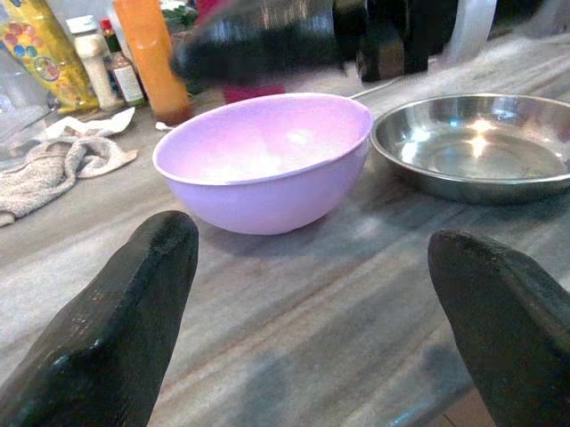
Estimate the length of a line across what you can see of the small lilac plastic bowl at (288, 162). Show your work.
Actual size ≈ 11.4 cm
Edges: (169, 183), (369, 148)
Size in pixels = sqrt((369 - 169)^2 + (183 - 148)^2) = 203 px
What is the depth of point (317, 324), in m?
0.174
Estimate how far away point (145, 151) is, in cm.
40.4
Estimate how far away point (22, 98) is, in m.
0.553
